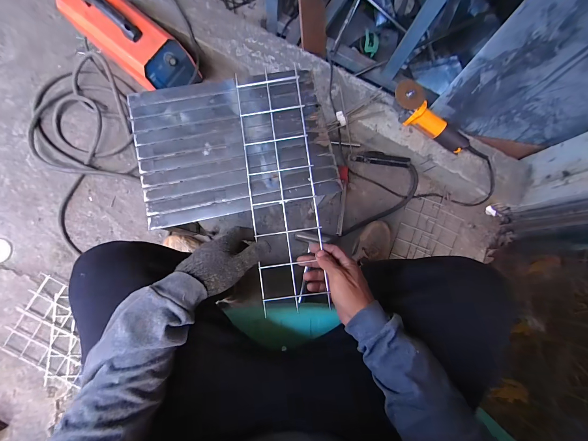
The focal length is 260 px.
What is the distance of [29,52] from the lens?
877 millimetres

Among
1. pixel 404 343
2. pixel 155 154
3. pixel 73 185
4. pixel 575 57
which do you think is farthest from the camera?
pixel 73 185

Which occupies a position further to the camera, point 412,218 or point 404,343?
point 412,218

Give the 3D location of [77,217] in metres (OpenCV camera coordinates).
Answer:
(-0.672, -0.009, 0.809)

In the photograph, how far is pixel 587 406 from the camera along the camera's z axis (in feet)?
1.729

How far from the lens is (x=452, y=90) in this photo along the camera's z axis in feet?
2.732

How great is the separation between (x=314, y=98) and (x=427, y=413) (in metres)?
0.514

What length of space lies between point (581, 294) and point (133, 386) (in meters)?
0.886

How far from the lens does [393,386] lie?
0.328 metres

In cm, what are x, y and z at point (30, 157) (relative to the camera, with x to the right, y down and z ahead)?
(-82.6, -19.9, 81.6)

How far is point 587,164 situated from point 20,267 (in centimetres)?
160.7

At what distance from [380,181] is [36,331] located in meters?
1.154

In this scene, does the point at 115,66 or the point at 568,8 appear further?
the point at 115,66

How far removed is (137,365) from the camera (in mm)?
279

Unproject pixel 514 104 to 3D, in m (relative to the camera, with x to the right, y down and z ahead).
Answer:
(0.664, -0.350, 0.784)

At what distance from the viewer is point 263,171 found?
0.474m

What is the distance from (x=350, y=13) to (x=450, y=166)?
797 mm

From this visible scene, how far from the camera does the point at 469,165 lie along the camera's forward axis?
824 mm

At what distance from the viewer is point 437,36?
3.529 feet

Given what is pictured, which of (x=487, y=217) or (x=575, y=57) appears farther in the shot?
(x=487, y=217)

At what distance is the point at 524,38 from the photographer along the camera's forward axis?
65.0cm

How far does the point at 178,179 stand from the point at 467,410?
0.528 meters

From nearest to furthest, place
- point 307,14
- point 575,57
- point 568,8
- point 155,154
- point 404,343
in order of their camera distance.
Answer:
point 404,343 → point 155,154 → point 568,8 → point 575,57 → point 307,14
